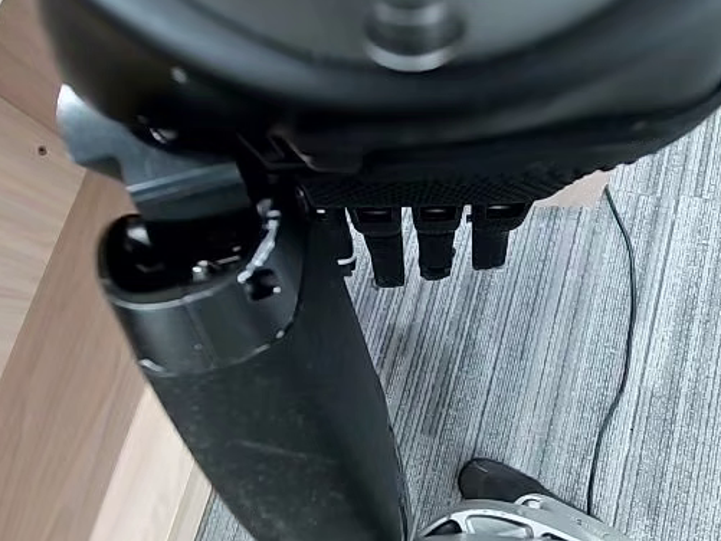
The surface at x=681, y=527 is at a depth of 0.456 m.
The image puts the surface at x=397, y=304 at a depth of 0.618 m.
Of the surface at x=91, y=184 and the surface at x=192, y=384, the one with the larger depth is the surface at x=91, y=184.
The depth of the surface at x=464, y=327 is 0.586 m.
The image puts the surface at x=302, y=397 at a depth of 0.071 m.
